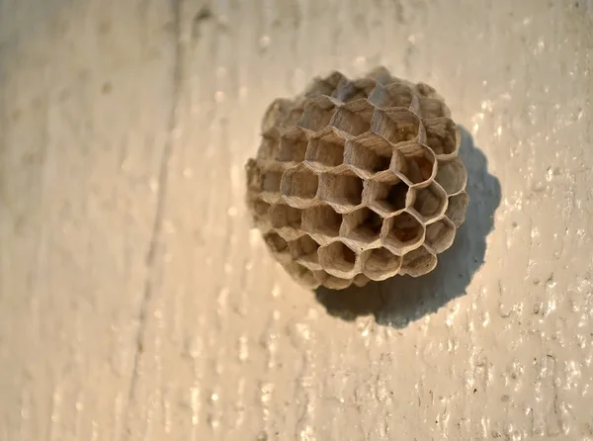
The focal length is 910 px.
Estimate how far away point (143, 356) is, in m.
0.13
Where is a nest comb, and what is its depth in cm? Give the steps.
Location: (357, 181)
Endpoints: (264, 240), (452, 122)
Span in the image = sqrt((452 - 264)**2 + (240 - 122)**2) = 222 px
Real span ~ 2.8 cm
Depth = focal length * real span / span in the image = 910 * 2.8 / 222 = 11.5 cm
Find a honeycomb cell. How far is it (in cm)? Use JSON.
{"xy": [396, 126], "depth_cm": 11.5}
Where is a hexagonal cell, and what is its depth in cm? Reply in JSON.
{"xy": [368, 155], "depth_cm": 11.5}
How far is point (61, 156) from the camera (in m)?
0.14
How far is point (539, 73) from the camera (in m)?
0.12
